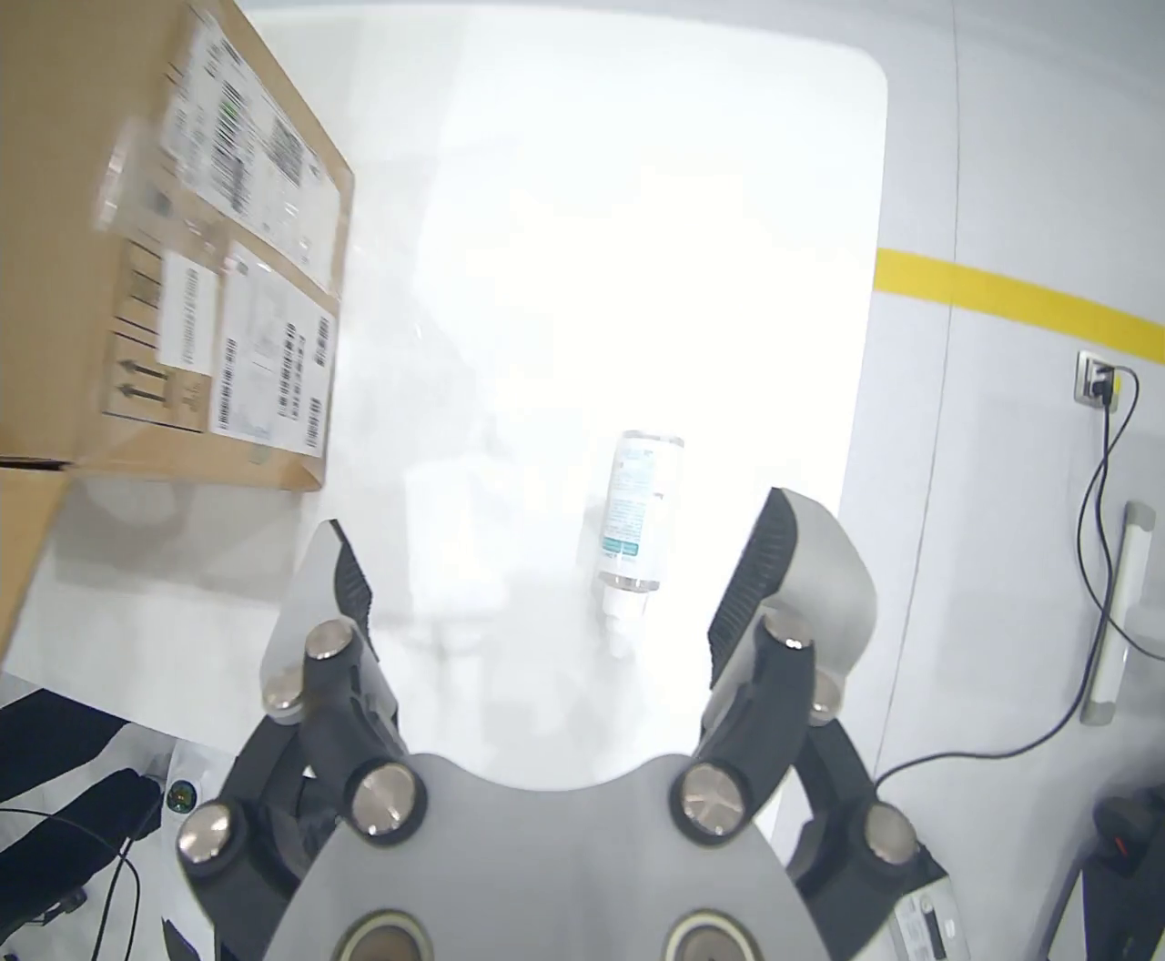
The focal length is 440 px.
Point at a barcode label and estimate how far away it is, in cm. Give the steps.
Pixel: (313, 405)
Opposite edges: (311, 446), (316, 398)
Apparent size = sqrt((316 - 311)**2 + (446 - 398)**2) = 48 px
Real size ~ 3.4 cm
Distance = focal length * real size / apparent size = 440 * 3.4 / 48 = 31.2 cm
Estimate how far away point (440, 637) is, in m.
0.313
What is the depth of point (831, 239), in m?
0.308
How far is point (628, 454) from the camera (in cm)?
27.3
